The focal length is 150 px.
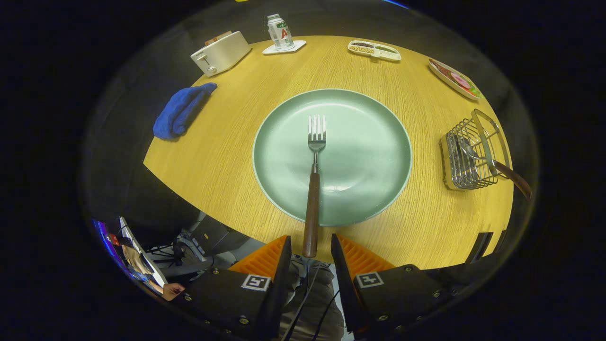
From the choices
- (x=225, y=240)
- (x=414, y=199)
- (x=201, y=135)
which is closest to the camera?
(x=414, y=199)

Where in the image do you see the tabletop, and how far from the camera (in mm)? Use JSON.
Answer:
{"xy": [227, 156], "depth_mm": 245}

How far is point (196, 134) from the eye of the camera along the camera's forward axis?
28.1cm

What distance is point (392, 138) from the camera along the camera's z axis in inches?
7.62

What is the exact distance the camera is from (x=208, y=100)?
31.4 cm

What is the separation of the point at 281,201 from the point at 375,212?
112mm

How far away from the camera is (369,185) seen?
0.189 metres

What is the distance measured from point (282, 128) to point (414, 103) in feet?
0.854

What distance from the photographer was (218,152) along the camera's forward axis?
251 millimetres

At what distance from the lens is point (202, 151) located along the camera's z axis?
0.858 ft

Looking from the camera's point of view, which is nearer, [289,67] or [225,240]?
[289,67]

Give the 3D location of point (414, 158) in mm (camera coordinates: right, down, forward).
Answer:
(163, -32, 194)

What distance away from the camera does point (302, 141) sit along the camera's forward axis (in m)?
0.223

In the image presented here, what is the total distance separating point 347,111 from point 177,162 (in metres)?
0.382

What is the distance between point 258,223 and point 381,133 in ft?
0.771

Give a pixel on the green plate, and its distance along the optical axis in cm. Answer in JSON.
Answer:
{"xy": [369, 189], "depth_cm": 18.7}

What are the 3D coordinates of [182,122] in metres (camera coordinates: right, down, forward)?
(-0.299, -0.150, 0.259)

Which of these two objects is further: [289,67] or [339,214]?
[289,67]

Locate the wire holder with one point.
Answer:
(468, 158)

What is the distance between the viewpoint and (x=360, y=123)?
216 millimetres
